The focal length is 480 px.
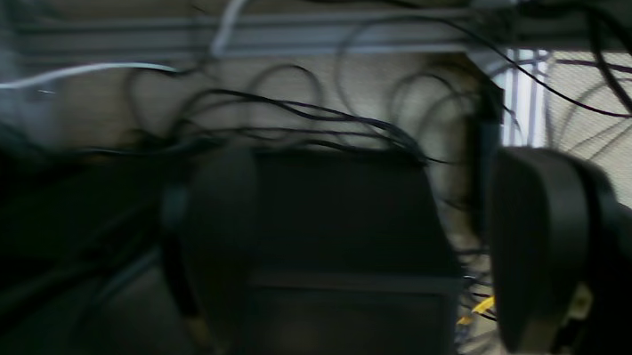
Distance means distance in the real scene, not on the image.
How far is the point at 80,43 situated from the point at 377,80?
1.510ft

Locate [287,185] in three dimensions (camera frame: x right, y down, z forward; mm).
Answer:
(-31, 10, 585)

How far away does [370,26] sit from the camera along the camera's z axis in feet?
2.46

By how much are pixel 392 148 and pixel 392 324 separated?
48.0 centimetres

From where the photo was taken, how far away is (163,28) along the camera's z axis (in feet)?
2.58

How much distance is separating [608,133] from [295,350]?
0.70 m

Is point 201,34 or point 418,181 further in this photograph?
point 201,34

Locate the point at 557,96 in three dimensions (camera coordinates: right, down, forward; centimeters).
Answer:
(41.9, -14.2, 79.8)

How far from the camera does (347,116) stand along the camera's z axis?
83.6 cm

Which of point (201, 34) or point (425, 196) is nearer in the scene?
point (425, 196)

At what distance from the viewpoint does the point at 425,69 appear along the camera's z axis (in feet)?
2.62

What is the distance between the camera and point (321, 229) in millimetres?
466

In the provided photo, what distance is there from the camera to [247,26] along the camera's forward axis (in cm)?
78.2

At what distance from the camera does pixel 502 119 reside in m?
0.75

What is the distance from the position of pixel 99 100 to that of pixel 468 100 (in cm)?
63.9

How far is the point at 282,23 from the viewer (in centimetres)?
77.2

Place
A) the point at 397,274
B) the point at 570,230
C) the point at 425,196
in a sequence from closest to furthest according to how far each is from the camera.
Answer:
the point at 570,230 < the point at 397,274 < the point at 425,196

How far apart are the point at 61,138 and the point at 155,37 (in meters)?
0.30

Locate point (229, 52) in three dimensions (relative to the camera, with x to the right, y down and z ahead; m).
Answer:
(-0.131, -0.194, 0.801)

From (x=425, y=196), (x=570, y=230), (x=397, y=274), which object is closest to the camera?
(x=570, y=230)

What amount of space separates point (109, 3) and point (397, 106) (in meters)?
0.47

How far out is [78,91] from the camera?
915 millimetres

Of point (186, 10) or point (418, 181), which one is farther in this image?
point (186, 10)
